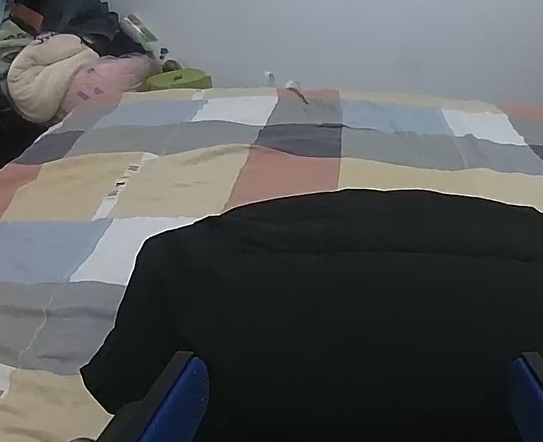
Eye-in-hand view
Question: If I drew a straight line from the black garment located at (396, 328) to pixel (251, 294), how long would it be?
Answer: 4.1 inches

Question: Let me know the depth of the black garment located at (396, 328).
Answer: 11.7 inches

Question: how far away is the bed located at (71, 196) from the camera in this shot
Answer: 30.9 inches

Question: What's the spatial distance between pixel (338, 80) and the bed located at (71, 196)?
Answer: 61.5 inches

